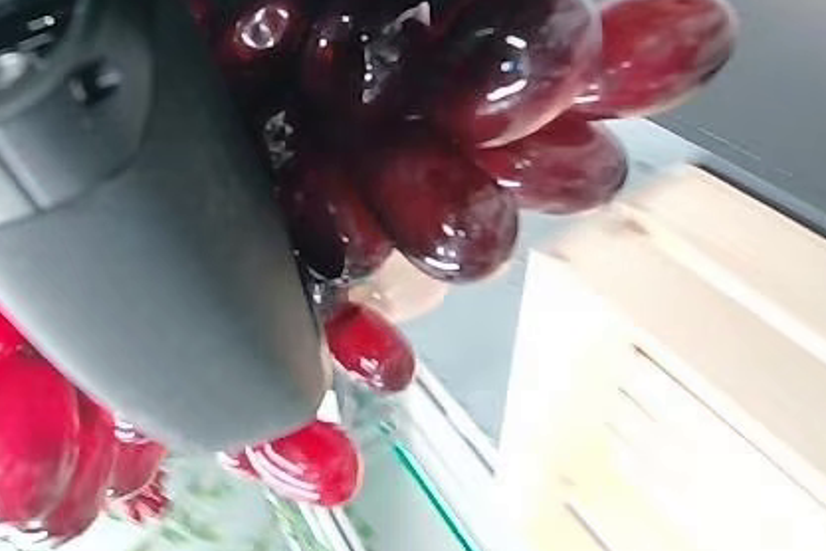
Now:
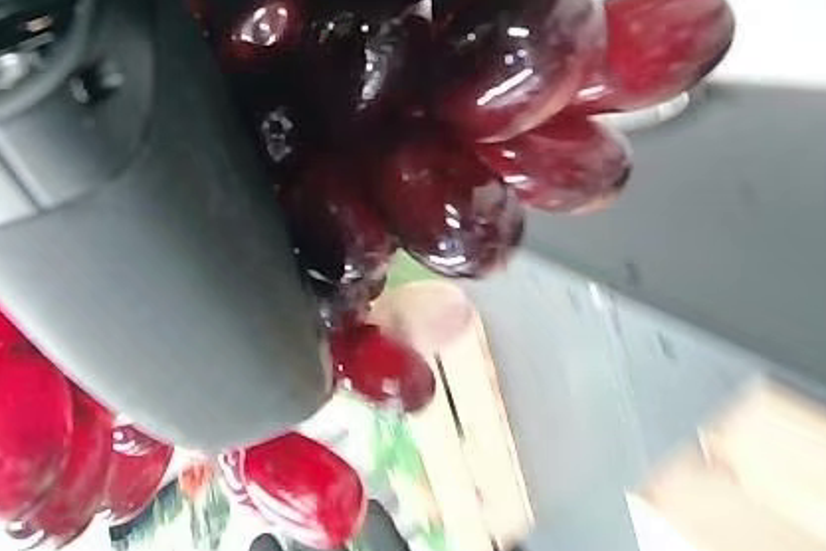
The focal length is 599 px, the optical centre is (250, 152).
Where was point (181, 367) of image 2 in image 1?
moved
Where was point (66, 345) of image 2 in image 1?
on the gripper
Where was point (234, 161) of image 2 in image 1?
on the gripper
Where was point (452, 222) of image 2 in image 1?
moved
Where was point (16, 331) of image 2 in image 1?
moved
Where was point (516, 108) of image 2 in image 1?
moved
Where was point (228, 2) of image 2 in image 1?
moved
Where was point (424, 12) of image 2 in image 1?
moved
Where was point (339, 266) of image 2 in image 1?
on the gripper
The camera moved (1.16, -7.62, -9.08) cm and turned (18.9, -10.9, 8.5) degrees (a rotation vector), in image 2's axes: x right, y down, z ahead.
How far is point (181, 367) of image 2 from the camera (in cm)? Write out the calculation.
Same point in image 1: it moved, so can't triangulate
Estimated depth ≈ 7.9 cm
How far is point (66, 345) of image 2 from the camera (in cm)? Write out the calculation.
Same point in image 1: it moves with the camera, so can't triangulate
Estimated depth ≈ 7.4 cm
